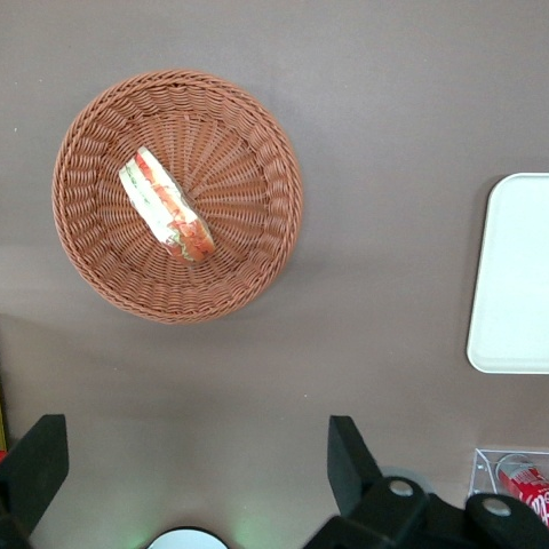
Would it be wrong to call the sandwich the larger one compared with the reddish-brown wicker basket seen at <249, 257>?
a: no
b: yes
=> b
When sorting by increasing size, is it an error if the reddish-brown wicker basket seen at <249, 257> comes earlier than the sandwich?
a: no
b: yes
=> b
